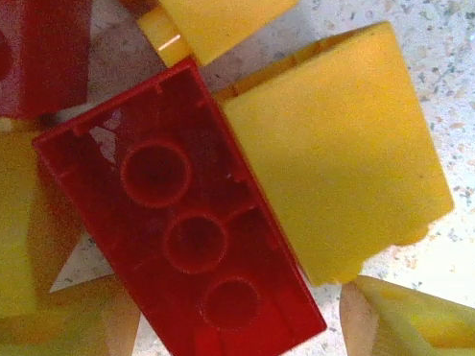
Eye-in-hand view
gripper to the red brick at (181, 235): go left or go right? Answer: Left!
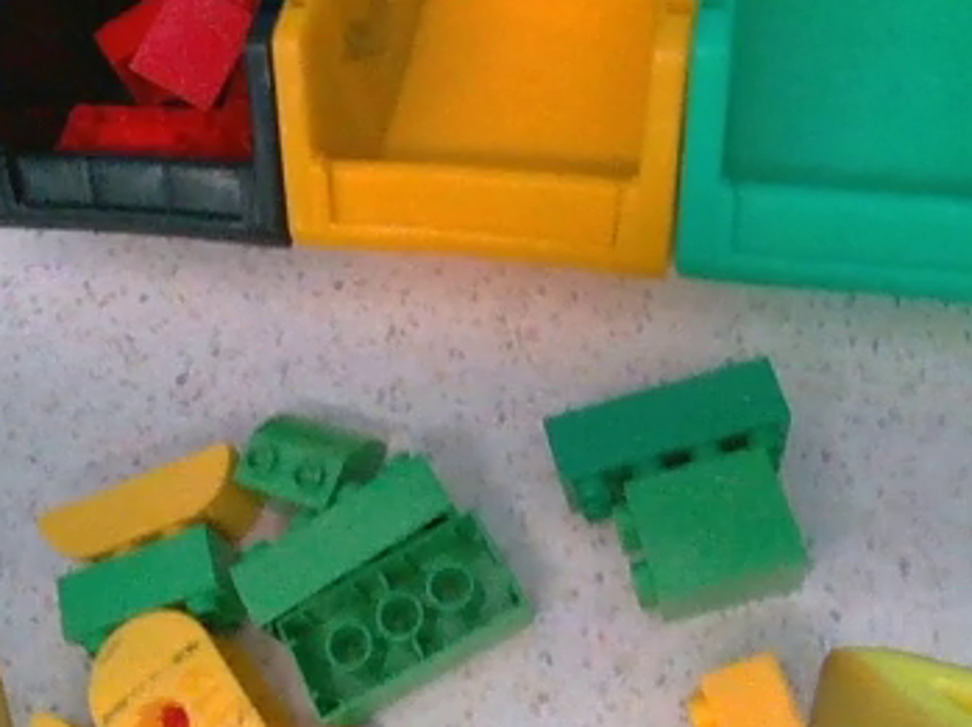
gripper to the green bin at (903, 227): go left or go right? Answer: Right!
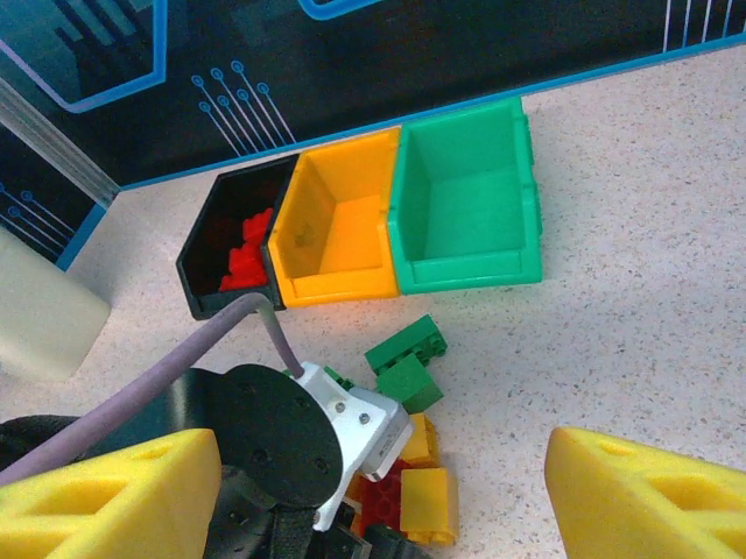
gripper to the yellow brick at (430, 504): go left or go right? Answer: Right!
